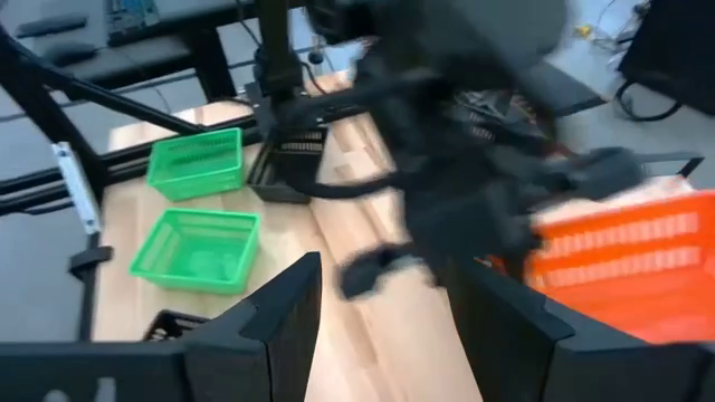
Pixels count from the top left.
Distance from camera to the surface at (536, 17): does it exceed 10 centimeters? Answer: Yep
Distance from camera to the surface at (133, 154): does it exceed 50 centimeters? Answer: Yep
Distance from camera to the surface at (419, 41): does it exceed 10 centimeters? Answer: Yep
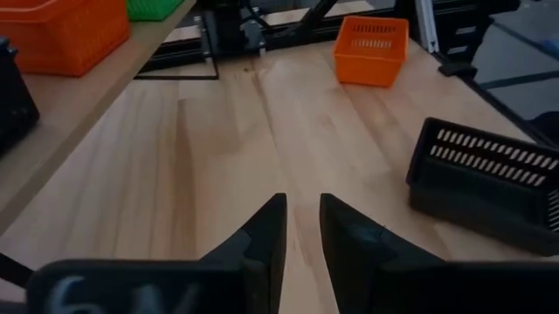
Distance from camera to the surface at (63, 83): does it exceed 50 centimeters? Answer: Nope
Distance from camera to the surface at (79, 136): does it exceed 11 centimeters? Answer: Yep
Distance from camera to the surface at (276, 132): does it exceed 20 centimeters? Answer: Yep
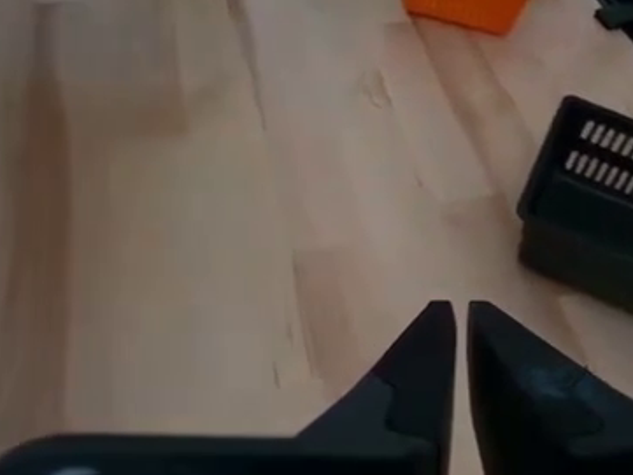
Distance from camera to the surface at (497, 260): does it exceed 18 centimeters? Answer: Yep
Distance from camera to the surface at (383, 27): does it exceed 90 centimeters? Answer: Nope
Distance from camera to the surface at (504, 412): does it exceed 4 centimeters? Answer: Yep
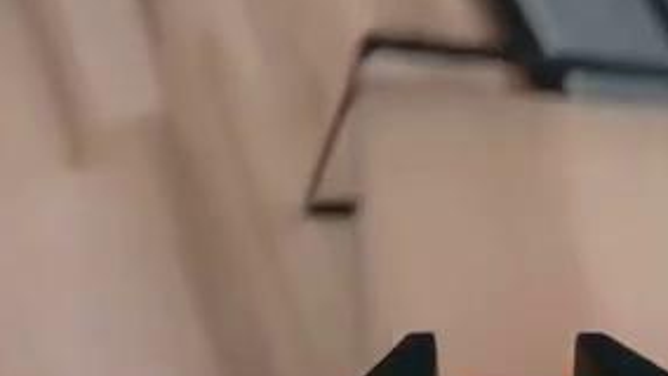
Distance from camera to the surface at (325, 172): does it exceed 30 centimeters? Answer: Yep
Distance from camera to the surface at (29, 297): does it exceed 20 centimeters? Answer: Yep
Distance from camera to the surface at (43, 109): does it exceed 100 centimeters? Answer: Nope
